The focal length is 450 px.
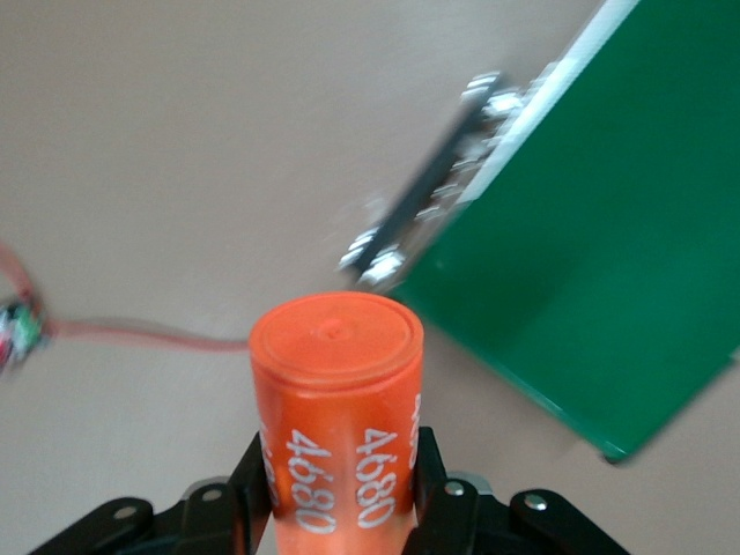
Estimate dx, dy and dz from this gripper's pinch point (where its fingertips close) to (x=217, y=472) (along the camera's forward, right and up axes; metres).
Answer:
(0.165, -0.105, -0.078)

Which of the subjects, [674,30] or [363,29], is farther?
[363,29]

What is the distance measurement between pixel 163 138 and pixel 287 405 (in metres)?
0.24

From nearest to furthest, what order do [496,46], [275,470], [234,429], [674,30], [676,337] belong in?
[275,470] < [674,30] < [676,337] < [496,46] < [234,429]

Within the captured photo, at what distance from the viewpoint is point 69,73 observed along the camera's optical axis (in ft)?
0.90

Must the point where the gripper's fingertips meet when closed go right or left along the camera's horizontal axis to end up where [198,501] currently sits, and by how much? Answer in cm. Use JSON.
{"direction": "left", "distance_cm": 3.4}

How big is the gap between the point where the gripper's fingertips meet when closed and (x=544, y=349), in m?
0.12

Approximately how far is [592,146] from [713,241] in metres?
0.07

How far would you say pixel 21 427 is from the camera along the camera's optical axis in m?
0.33

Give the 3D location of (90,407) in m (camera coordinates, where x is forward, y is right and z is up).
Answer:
(0.325, -0.207, -0.092)

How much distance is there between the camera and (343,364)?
0.10 m

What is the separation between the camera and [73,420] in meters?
0.33

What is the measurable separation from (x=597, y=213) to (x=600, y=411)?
0.329 feet

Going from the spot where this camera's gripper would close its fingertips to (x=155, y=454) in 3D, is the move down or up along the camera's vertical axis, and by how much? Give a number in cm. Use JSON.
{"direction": "down", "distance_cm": 6.6}

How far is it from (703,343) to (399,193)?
0.578 feet

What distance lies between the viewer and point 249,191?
0.927 ft

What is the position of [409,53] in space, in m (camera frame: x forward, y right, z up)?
(0.258, 0.021, 0.132)

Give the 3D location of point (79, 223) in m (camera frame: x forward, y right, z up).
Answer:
(0.295, -0.196, 0.039)

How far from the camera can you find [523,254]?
21.2 cm

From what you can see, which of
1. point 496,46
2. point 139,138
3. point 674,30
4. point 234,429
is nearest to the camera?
point 674,30

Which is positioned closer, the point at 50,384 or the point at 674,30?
the point at 674,30

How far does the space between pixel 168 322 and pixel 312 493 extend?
0.23 meters

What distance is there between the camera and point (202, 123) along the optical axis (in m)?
0.28

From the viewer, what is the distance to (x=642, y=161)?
19.7cm

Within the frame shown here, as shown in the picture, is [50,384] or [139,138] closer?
[139,138]

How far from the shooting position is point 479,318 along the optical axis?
0.22 meters

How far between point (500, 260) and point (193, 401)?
23.6 cm
